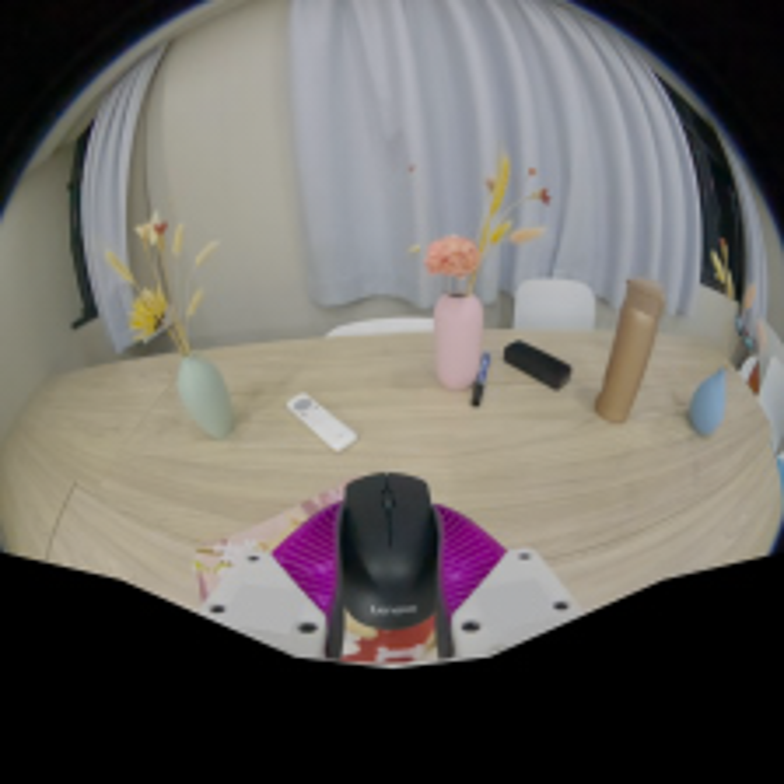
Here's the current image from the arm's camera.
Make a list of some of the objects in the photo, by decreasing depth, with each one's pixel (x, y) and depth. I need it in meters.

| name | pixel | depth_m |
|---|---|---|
| white chair | [561, 306] | 0.925 |
| white chair | [372, 327] | 0.730 |
| white remote control | [316, 418] | 0.432 |
| pink vase | [456, 316] | 0.396 |
| blue vase | [204, 397] | 0.357 |
| orange flower | [456, 257] | 0.320 |
| yellow flower | [519, 236] | 0.303 |
| yellow flower | [148, 309] | 0.287 |
| brown bottle | [638, 320] | 0.284 |

